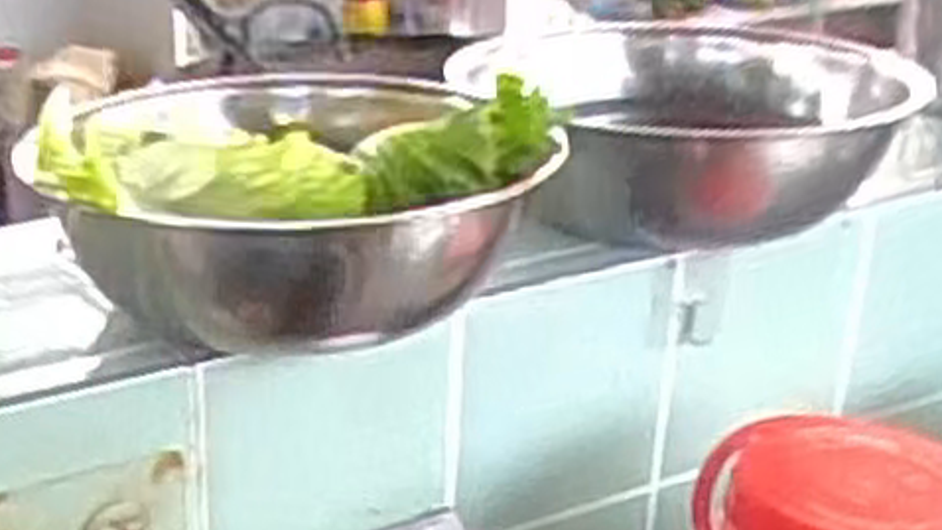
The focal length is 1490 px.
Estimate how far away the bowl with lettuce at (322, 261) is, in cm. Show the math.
Endpoints: (10, 156), (569, 156)
Physical span ≈ 27.9 cm
Apparent span = 569 − 10 = 559 px
Distance from the camera = focal length × physical span / apparent span = 1490 × 27.9 / 559 = 74.4 cm
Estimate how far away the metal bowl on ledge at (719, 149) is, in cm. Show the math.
Endpoints: (451, 85), (937, 85)
Physical span ≈ 27.9 cm
Apparent span = 937 − 451 = 486 px
Distance from the camera = focal length × physical span / apparent span = 1490 × 27.9 / 486 = 85.5 cm
